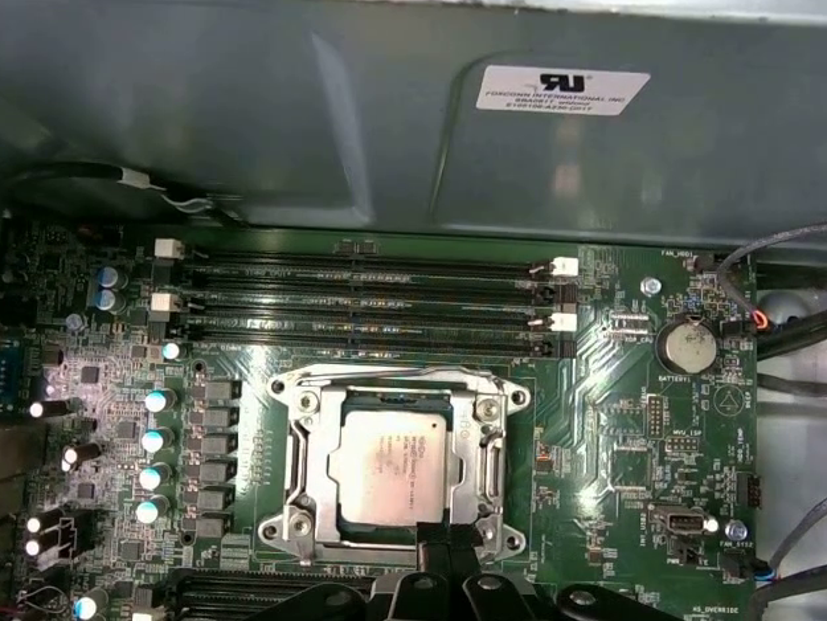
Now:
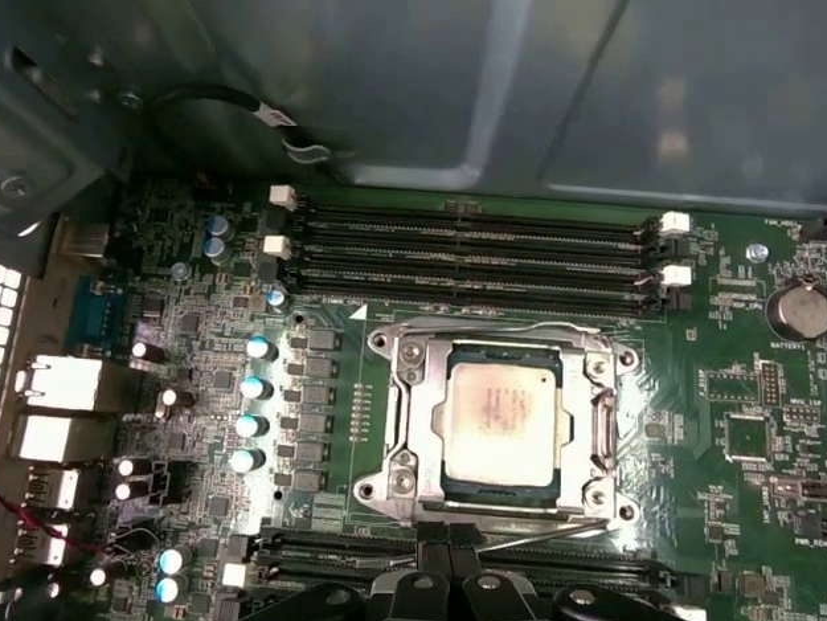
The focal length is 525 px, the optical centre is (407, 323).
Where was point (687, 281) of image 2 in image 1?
[572, 327]
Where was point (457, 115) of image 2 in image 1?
[328, 178]
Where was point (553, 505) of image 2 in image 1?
hidden
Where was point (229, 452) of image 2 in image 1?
[137, 499]
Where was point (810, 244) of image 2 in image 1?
[704, 275]
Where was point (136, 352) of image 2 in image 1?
[34, 413]
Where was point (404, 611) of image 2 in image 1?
on the gripper
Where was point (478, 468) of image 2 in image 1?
[371, 510]
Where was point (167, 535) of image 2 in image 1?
[84, 579]
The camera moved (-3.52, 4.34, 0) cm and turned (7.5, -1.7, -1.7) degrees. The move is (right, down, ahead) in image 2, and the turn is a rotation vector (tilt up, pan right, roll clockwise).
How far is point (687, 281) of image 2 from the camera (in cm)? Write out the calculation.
In image 1: (572, 327)
Lens distortion: small
Without the rotation = (572, 327) rotated by (-7.5, 1.7, 1.7) degrees = (590, 402)
Shift in y = 402 − 281 = 121 px
Pixels from centre = 402 − 323 = 79 px
Depth = (focal length × move down − pixels from centre × move ahead) / shift = (525 × 4.34 − 79 × 0) / 121 = (2278.5 − 0) / 121 = 2278.5 / 121 = 18.8 cm
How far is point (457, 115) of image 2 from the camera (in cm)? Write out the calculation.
In image 1: (328, 178)
Lens distortion: small
Without the rotation = (328, 178) rotated by (-7.5, 1.7, 1.7) degrees = (349, 248)
Shift in y = 248 − 115 = 133 px
Pixels from centre = 248 − 323 = -75 px
Depth = (focal length × move down − pixels from centre × move ahead) / shift = (525 × 4.34 − (-75) × 0) / 133 = (2278.5 − 0) / 133 = 2278.5 / 133 = 17.1 cm
